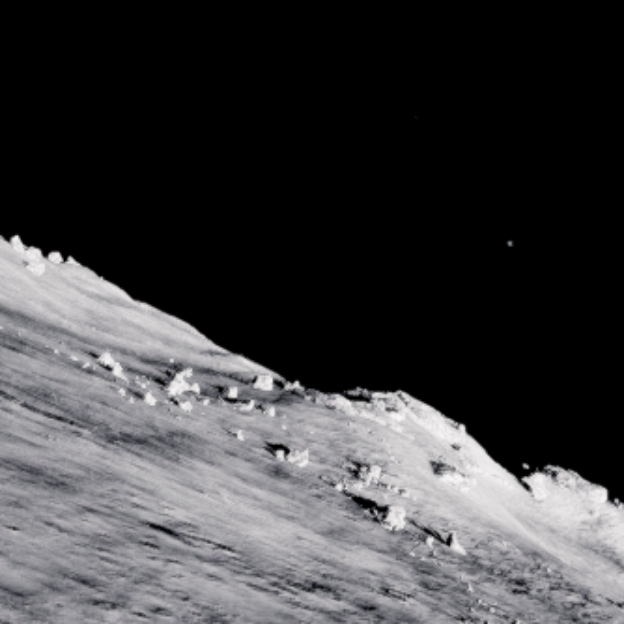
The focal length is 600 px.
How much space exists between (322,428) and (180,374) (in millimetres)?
19484

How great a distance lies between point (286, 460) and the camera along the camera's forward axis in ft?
165

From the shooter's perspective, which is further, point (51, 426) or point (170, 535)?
point (51, 426)

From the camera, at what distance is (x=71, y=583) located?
34.2 ft

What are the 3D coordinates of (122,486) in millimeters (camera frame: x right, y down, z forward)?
(-5732, 5283, 18325)

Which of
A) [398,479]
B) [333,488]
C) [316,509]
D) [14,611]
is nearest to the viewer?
[14,611]

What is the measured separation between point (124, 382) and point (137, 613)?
40515mm

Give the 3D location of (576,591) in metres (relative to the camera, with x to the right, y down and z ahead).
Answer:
(23.69, 25.02, 54.70)

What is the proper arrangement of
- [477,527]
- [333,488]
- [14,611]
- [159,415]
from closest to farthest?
[14,611] → [159,415] → [333,488] → [477,527]

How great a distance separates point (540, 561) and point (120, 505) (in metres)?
58.9

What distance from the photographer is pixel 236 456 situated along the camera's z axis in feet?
128

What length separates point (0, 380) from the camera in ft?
81.7

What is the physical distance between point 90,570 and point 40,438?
29.3 feet

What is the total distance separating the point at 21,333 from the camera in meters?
47.8

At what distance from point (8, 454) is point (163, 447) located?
1340 centimetres

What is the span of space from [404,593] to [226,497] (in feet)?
26.2

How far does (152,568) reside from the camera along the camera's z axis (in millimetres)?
13008

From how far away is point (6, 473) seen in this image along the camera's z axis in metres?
14.2

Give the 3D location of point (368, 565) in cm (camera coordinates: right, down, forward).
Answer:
(242, 1074, 2585)

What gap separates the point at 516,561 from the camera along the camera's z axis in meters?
55.2

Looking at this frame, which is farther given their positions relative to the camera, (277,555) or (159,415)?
(159,415)

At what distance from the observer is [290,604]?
51.4ft

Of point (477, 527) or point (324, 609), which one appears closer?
point (324, 609)
